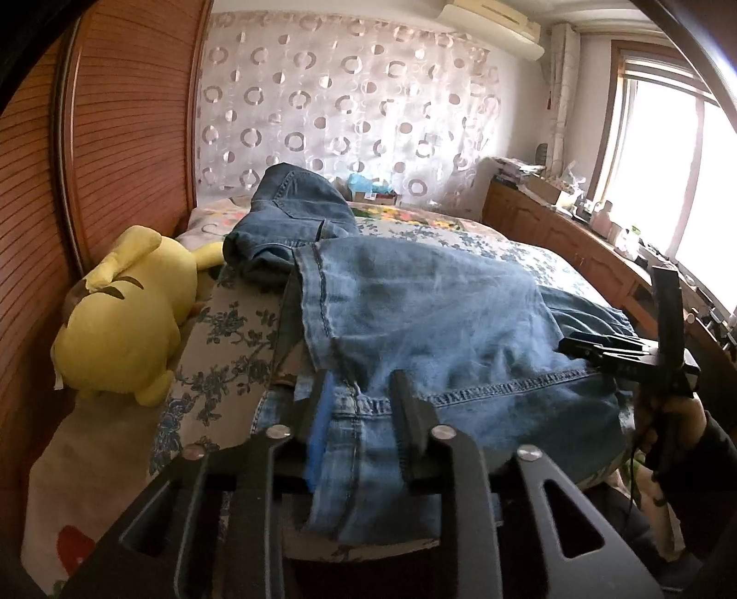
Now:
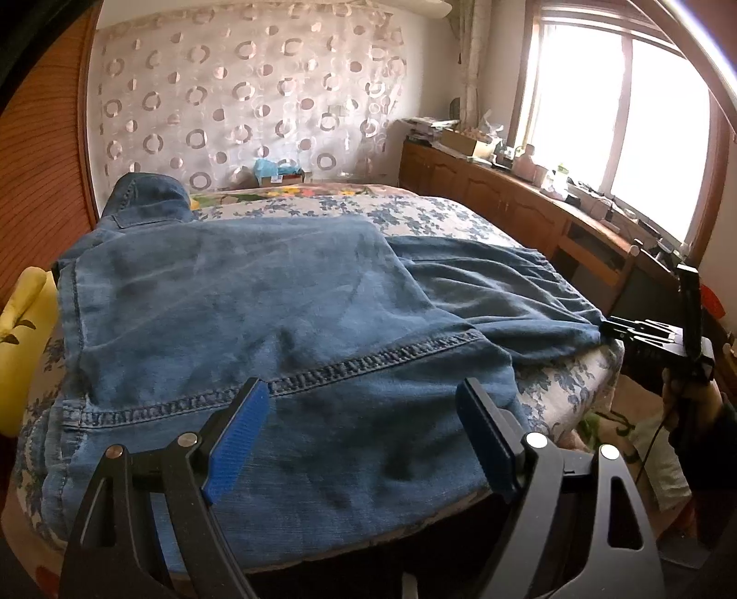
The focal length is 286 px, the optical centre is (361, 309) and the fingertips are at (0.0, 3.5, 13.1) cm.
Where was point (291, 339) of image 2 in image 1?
[512, 355]
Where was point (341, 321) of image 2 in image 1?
[533, 347]
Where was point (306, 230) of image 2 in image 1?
[499, 272]
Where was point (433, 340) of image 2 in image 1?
[585, 369]
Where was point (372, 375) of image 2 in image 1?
[562, 385]
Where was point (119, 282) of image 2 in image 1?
[364, 279]
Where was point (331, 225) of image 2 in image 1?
[511, 270]
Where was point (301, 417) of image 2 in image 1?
[528, 409]
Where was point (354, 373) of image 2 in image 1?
[553, 382]
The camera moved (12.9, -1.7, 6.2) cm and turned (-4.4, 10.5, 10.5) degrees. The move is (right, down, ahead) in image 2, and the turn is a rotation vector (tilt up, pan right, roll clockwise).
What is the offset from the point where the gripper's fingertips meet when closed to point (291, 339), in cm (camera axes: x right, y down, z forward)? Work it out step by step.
Same point in image 1: (512, 355)
Lens distortion: too large to triangulate
Depth by eye ≈ 17.1 cm
Right of the camera = (x - centre x) · depth / focal length = (291 - 361) · 17.1 / 286 = -4.2 cm
Down from the camera = (y - centre y) · depth / focal length = (339 - 309) · 17.1 / 286 = 1.8 cm
From the fingertips = (right, down, depth) - fingertips = (-4.2, 1.8, 17.1) - (0.0, 3.5, 13.1) = (-4.2, -1.7, 4.0) cm
Between the fingers? no
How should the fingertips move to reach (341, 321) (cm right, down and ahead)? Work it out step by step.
Same point in image 1: (533, 347)
Lens distortion: too large to triangulate
Depth by eye ≈ 19.1 cm
Right of the camera = (x - centre x) · depth / focal length = (341 - 361) · 19.1 / 286 = -1.3 cm
Down from the camera = (y - centre y) · depth / focal length = (321 - 309) · 19.1 / 286 = 0.8 cm
From the fingertips = (right, down, depth) - fingertips = (-1.3, 0.8, 19.1) - (0.0, 3.5, 13.1) = (-1.3, -2.7, 6.0) cm
Between the fingers? no
